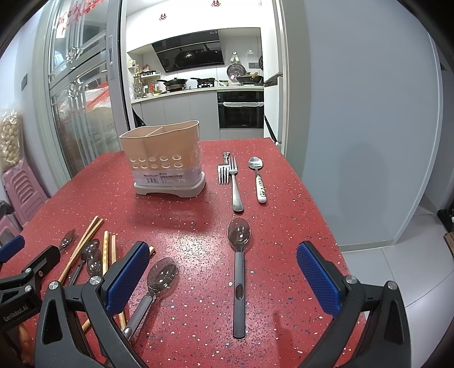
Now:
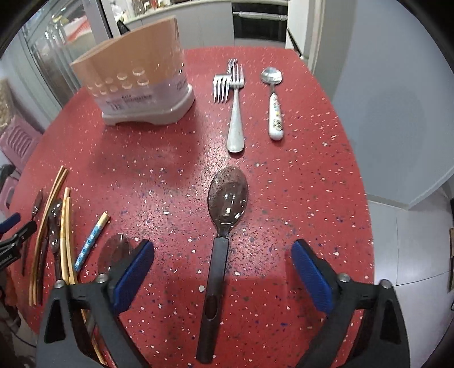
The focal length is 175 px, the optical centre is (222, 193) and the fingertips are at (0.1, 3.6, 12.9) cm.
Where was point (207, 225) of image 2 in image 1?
[228, 249]
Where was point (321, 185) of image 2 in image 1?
[294, 222]
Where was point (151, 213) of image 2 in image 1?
[189, 246]
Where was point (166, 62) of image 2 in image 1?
[194, 154]
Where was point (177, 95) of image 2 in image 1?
[197, 178]
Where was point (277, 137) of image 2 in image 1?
[263, 201]
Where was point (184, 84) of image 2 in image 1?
[200, 171]
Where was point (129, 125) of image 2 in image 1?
[159, 196]
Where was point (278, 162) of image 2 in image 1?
[265, 214]
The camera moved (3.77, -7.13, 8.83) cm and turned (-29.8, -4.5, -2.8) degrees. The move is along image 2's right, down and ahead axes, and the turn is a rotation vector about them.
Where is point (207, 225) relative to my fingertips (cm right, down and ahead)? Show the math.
In image 1: (228, 249)
Lens distortion: small
With the camera's turn undone = (228, 249) rotated by (29.8, 4.5, 2.8) degrees = (241, 156)
Parallax in y = 156 - 225 = -69 px
Pixels from centre = 156 - 193 = -37 px
Depth = (focal length · move down - pixels from centre · move ahead) / parallax = (175 · (-7.13) - (-37) · 8.83) / (-69) = (-1247.75 - (-326.71)) / (-69) = -921.04 / (-69) = 13.3 cm
Right of the camera = (x - centre x) · depth / focal length = (207 - 222) · 13.3 / 175 = -1.1 cm
Down from the camera = (y - centre y) · depth / focal length = (225 - 193) · 13.3 / 175 = 2.4 cm
Offset = (right, down, depth) - fingertips = (-1.1, 2.4, 13.3) - (0.1, 3.6, 12.9) = (-1.2, -1.2, 0.4) cm
If I closed now, would that point be between the fingertips? maybe
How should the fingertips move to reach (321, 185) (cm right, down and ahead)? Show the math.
In image 1: (294, 222)
Lens distortion: too large to triangulate
Depth by eye ≈ 14.8 cm
Right of the camera ≈ 9.5 cm
Down from the camera ≈ -0.8 cm
Offset = (right, down, depth) - fingertips = (9.5, -0.8, 14.8) - (0.1, 3.6, 12.9) = (9.4, -4.4, 1.9) cm
If I closed now, would that point be between the fingertips? no
